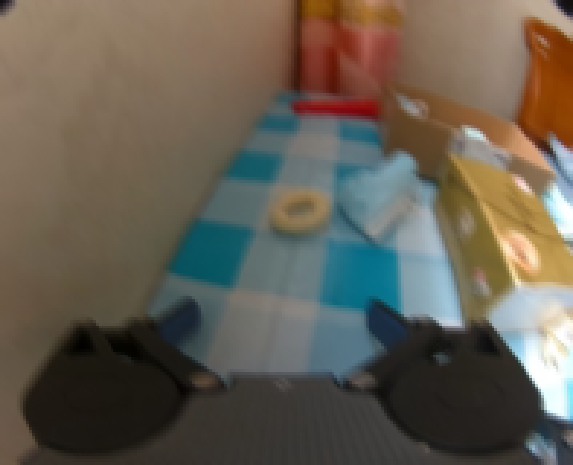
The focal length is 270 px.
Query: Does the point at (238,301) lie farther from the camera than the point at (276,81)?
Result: no
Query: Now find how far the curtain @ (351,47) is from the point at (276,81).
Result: 0.178 metres
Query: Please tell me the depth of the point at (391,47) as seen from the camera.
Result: 0.446 metres
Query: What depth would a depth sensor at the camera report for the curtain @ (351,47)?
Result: 0.404 metres
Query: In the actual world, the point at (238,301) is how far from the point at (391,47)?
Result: 0.615 metres
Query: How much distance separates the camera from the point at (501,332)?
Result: 0.129 metres
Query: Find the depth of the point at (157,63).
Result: 0.119 metres
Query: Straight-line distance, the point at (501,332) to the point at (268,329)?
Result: 0.159 metres
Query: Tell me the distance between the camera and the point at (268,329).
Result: 0.151 metres
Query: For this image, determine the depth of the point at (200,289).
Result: 0.169 metres
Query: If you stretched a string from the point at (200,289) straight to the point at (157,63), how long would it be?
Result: 0.148 metres
